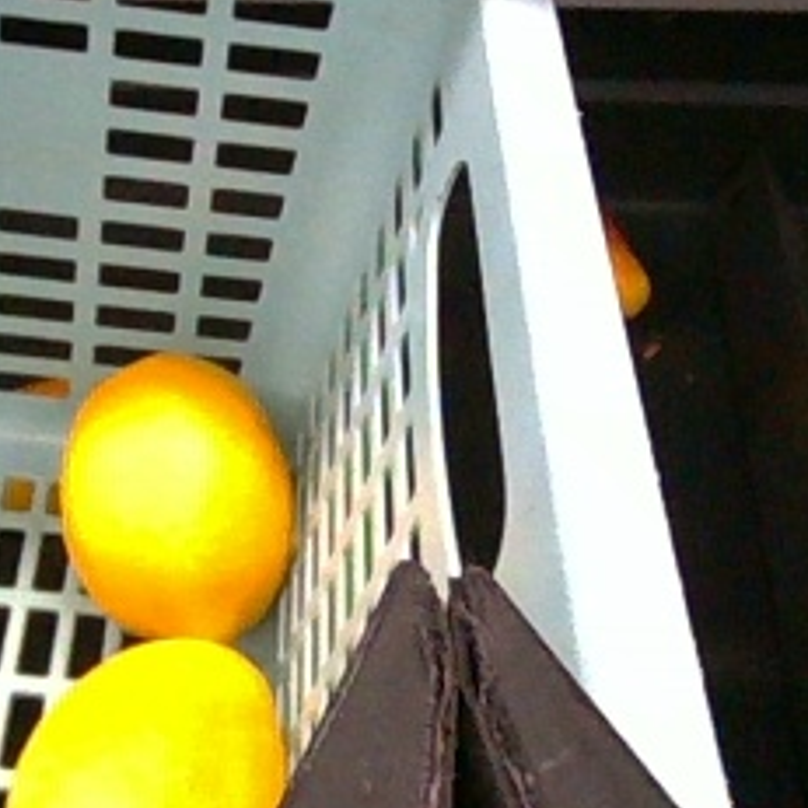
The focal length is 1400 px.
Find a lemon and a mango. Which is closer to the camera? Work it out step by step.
Lemon: at (176, 491), depth ≈ 36.7 cm
Mango: at (131, 795), depth ≈ 30.7 cm
Depths: 30.7 < 36.7
Answer: mango
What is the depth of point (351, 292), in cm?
38.5
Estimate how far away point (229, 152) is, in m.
0.384
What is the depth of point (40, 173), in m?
0.380
